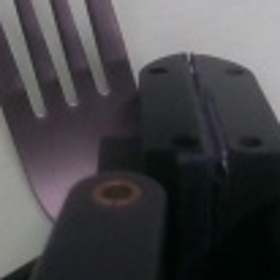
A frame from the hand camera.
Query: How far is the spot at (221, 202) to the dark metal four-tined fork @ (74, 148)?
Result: 0.029 m
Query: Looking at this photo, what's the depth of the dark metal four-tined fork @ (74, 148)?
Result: 0.099 m
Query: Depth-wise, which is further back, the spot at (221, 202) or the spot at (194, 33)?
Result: The spot at (194, 33)
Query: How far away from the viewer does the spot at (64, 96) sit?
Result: 0.101 m
